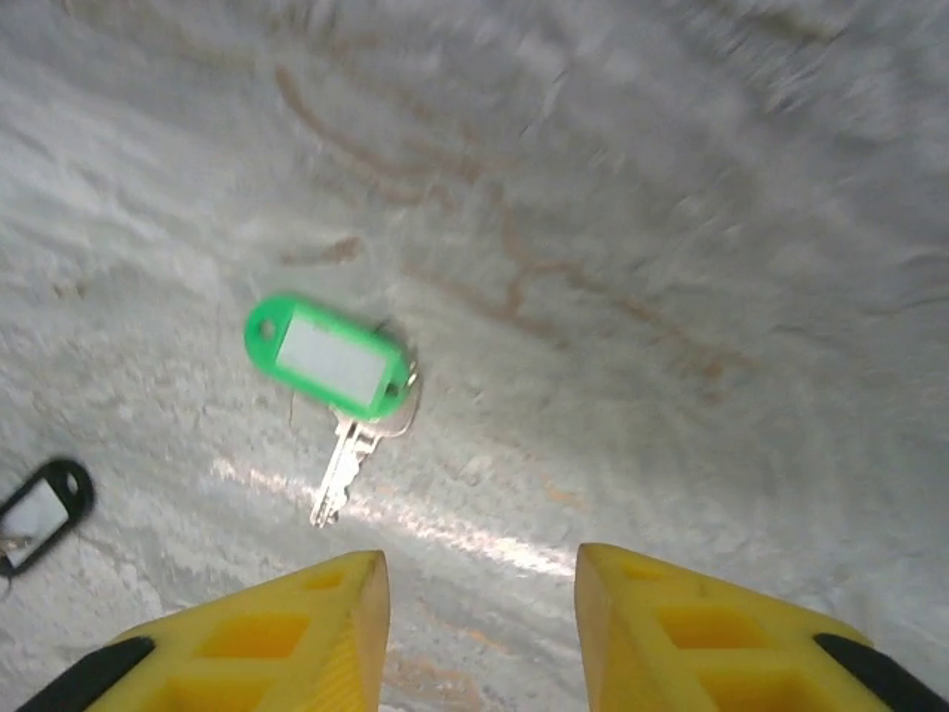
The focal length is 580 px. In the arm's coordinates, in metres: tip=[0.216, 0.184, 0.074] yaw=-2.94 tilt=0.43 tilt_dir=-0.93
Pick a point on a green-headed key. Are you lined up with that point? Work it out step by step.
Green-headed key: pixel (344, 364)
Spot straight below the gripper: (525, 478)
Offset right in the image ≈ -0.046 m
Offset up in the image ≈ 0.031 m
Image right, in the arm's axes = (cos(yaw), sin(yaw)) = (cos(-2.94), sin(-2.94)) = (-0.980, -0.200)
Image up, in the arm's axes = (-sin(yaw), cos(yaw)) = (0.200, -0.980)
Move = offset right * image right + offset up * image up = -0.046 * (-0.980, -0.200) + 0.031 * (0.200, -0.980) = (0.051, -0.021) m
New position = tip + move = (0.216, 0.184) + (0.051, -0.021) = (0.267, 0.163) m
Distance to move = sqrt(0.051^2 + (-0.021)^2) = 0.055 m
Lined up (within 0.02 m)? 0.055 >= 0.02, so no
